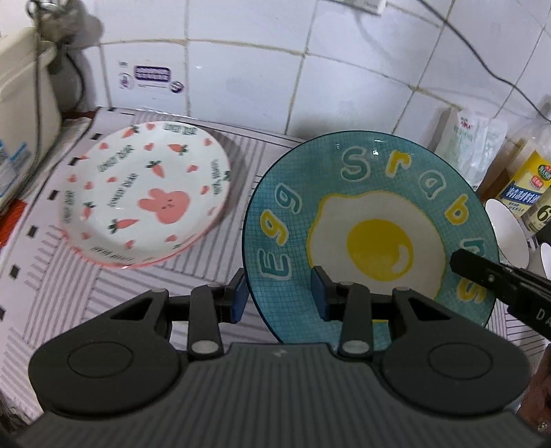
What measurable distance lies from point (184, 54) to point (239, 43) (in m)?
0.077

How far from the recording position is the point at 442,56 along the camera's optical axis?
22.4cm

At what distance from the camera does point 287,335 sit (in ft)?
0.418

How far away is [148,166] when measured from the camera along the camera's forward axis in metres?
0.278

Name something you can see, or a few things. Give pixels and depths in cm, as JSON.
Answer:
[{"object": "teal plate", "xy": [370, 238], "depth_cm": 18.0}]

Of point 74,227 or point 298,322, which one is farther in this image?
point 74,227

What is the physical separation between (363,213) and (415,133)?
22.6cm

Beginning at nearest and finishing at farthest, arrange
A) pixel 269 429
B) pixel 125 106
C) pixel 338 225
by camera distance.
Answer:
pixel 269 429 → pixel 338 225 → pixel 125 106

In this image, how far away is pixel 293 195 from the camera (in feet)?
0.580

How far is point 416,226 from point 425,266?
3.3cm

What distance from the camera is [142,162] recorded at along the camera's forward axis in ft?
0.917

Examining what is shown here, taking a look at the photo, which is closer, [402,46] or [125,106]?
[402,46]

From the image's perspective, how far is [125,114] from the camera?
1.035 ft

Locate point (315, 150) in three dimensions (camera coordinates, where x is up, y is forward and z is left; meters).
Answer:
(0.046, 0.187, -0.028)

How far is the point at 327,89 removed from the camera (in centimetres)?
30.0

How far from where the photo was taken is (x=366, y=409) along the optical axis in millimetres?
38

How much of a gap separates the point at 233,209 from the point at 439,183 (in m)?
0.201

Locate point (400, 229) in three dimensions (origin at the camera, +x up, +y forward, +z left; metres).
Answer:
(-0.013, 0.181, -0.094)
